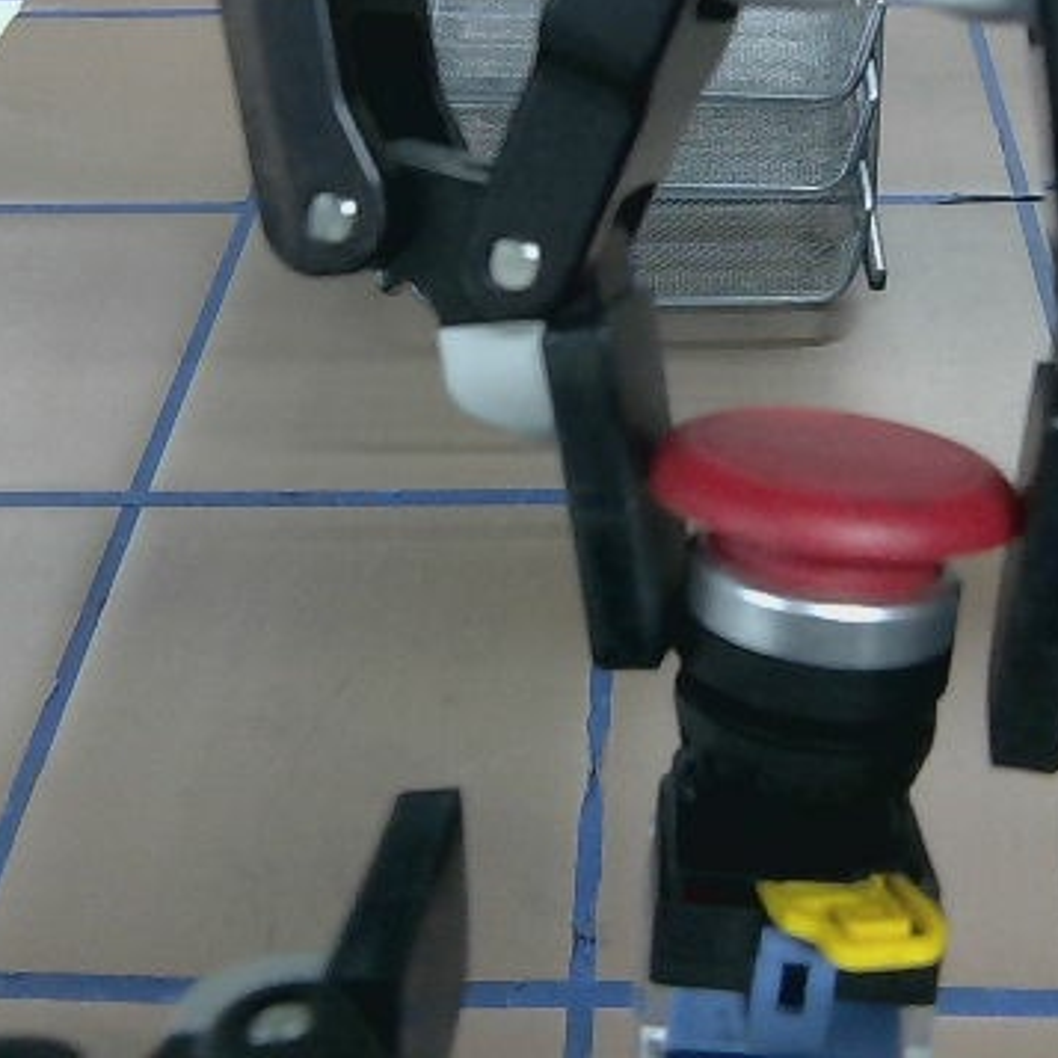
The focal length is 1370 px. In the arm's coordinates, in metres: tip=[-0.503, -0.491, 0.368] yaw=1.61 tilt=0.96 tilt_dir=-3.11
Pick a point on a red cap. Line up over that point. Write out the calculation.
Red cap: pixel (843, 508)
Where the gripper would land: (763, 844)
Error right in the picture ~ 0.007 m
Error up in the picture ~ 0.012 m
Picture right, in the arm's axes = (cos(yaw), sin(yaw)) = (cos(1.61), sin(1.61)) = (-0.039, 0.999)
Picture up, in the arm's axes = (-sin(yaw), cos(yaw)) = (-0.999, -0.039)
Move = error right * picture right + error up * picture up = 0.007 * (-0.039, 0.999) + 0.012 * (-0.999, -0.039) = (-0.012, 0.007) m
Target = tip + move = (-0.503, -0.491) + (-0.012, 0.007) = (-0.515, -0.484) m
Length of the move = sqrt((-0.012)**2 + 0.007**2) = 0.014 m
Already lined up (within 0.02 m)? 0.014 < 0.02, so yes
